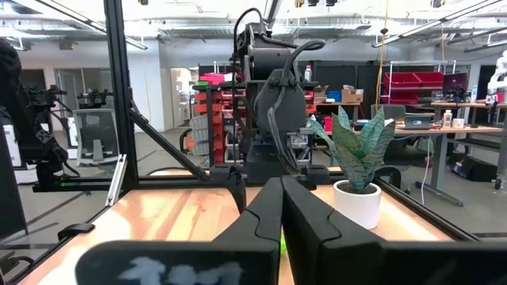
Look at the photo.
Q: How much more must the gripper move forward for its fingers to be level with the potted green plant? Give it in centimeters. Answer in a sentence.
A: Looking down the gripper's axis, the fingertips are behind the potted green plant by 34.8 cm.
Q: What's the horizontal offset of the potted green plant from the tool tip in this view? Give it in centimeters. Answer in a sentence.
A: I need to move sideways to line up with the potted green plant, and the move is 18.3 cm to the right.
